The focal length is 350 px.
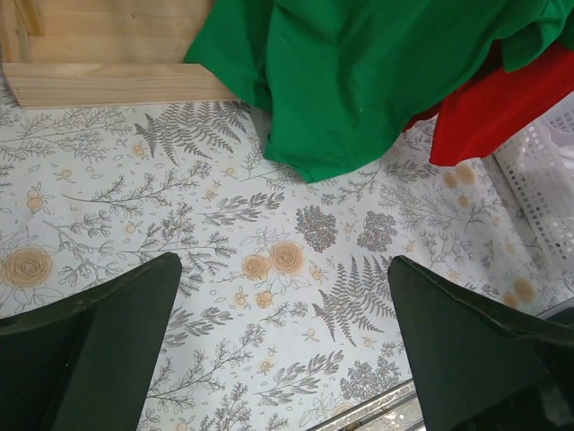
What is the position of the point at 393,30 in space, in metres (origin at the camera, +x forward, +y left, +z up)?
(0.392, -0.118, 0.214)

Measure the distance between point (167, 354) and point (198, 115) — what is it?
28.9 centimetres

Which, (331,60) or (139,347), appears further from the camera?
(331,60)

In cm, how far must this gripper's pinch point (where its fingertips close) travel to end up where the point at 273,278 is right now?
26.4

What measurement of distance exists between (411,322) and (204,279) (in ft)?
0.95

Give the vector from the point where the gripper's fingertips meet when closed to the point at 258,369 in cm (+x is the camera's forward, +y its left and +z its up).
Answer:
(21.8, 2.9, -13.9)

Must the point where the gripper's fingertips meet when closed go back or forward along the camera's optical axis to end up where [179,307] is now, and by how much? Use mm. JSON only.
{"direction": "forward", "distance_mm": 213}

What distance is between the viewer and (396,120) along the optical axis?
50.1cm

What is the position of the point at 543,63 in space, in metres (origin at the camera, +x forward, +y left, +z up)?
(0.335, -0.247, 0.152)

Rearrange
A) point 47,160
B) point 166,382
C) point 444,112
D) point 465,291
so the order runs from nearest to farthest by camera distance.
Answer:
1. point 465,291
2. point 166,382
3. point 47,160
4. point 444,112

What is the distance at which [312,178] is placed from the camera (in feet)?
1.50

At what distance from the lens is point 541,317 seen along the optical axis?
1.739ft

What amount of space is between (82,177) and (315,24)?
12.54 inches

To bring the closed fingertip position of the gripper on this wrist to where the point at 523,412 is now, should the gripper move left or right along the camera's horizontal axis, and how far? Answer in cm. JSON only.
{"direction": "right", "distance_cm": 5.0}

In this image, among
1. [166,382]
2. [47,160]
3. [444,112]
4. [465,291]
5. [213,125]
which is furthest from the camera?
[213,125]

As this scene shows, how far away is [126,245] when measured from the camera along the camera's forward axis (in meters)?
0.36

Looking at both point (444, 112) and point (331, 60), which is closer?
point (444, 112)

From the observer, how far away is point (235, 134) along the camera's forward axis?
459mm

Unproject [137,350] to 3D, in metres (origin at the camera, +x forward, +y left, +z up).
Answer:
(0.112, 0.049, -0.042)

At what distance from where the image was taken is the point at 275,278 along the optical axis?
0.41 metres

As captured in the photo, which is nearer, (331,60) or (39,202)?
(39,202)

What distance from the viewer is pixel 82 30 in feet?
1.41

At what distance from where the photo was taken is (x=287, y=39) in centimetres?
41.6

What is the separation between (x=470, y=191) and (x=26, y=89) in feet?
2.03

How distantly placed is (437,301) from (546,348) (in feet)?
0.14

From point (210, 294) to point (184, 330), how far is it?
4.5 cm

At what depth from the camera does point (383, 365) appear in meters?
0.42
